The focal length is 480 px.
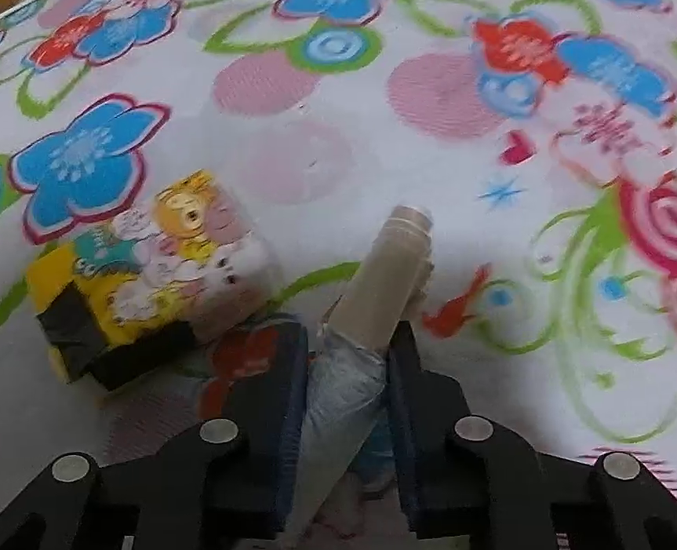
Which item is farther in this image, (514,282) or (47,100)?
(47,100)

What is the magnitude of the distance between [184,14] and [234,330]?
0.23m

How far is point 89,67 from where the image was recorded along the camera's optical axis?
246mm

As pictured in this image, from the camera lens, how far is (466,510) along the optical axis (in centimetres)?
7.0

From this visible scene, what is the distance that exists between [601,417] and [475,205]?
0.285 feet

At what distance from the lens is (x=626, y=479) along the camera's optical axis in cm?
6.5

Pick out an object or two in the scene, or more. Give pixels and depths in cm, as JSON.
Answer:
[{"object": "floral tablecloth", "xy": [316, 158], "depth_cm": 18.9}]

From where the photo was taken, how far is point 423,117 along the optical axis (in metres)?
0.20

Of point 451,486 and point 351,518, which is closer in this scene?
point 451,486

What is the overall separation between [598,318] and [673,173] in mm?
87

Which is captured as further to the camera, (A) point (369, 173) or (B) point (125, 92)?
(B) point (125, 92)

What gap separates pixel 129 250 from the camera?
0.14m

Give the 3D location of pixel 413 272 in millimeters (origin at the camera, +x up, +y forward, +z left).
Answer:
(0, 122, -19)

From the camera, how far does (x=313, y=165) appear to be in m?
0.19

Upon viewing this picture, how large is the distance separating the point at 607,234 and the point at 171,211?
15.4cm

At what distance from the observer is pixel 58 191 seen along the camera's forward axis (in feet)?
0.63

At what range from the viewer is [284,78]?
0.718 feet

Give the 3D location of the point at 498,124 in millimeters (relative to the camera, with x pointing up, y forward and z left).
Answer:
(63, 192, -69)
